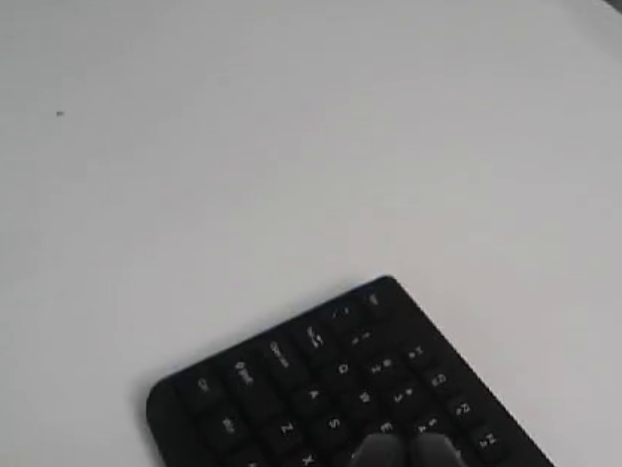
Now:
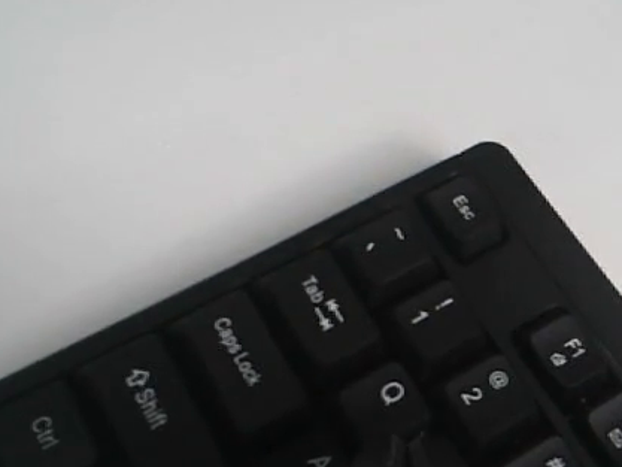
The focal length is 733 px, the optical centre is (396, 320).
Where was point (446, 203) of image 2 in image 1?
[366, 297]
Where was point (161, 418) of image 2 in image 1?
[250, 380]
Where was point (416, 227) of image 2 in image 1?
[353, 306]
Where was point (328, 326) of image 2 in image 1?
[317, 345]
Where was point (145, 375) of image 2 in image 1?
[242, 364]
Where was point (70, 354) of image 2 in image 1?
[210, 359]
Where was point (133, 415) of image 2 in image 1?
[239, 379]
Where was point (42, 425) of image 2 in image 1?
[202, 382]
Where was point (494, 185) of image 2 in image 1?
[387, 292]
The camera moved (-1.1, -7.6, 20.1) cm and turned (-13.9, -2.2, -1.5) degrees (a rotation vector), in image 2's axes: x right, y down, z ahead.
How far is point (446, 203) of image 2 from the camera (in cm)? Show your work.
In image 1: (366, 297)
Lens distortion: small
Without the rotation = (366, 297) rotated by (13.9, 2.2, 1.5) degrees = (397, 114)
Disparity in y = 114 - 203 = -89 px
Pixels from centre = 114 - 320 = -206 px
Depth = (focal length * move down - pixels from centre * move ahead) / disparity = (733 * (-7.6) - (-206) * 20.1) / (-89) = (-5570.8 - (-4140.6)) / (-89) = -1430.2 / (-89) = 16.1 cm
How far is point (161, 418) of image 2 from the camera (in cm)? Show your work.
In image 1: (250, 380)
Lens distortion: small
Without the rotation = (250, 380) rotated by (13.9, 2.2, 1.5) degrees = (279, 198)
Disparity in y = 198 - 418 = -220 px
Pixels from centre = 198 - 320 = -122 px
Depth = (focal length * move down - pixels from centre * move ahead) / disparity = (733 * (-7.6) - (-122) * 20.1) / (-220) = (-5570.8 - (-2452.2)) / (-220) = -3118.6 / (-220) = 14.2 cm
